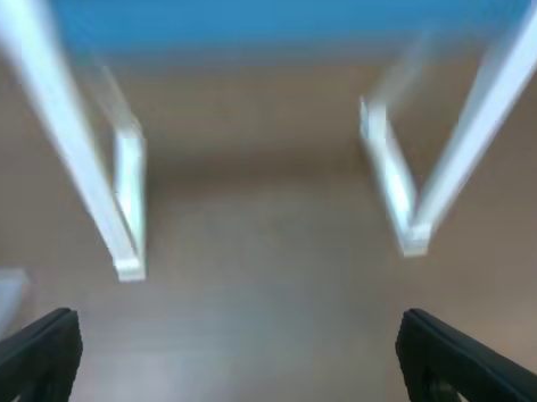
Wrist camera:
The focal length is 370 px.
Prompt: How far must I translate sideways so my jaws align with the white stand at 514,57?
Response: 158 mm to the right

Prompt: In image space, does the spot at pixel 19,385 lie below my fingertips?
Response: yes

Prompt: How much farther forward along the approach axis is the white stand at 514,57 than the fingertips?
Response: about 159 mm

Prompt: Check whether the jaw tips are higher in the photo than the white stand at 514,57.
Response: no

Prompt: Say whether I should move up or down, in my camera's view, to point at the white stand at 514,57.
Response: up

